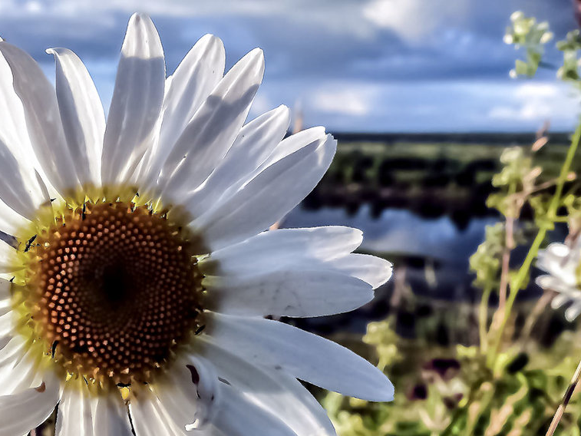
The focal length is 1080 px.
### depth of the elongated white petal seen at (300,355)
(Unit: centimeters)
8.9 cm.

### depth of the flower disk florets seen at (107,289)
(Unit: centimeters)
9.6 cm.

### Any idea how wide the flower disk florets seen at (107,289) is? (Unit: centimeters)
1.7 cm.

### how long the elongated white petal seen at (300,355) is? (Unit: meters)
0.016 m.

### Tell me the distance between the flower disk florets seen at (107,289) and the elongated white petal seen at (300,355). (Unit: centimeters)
1.9 cm.

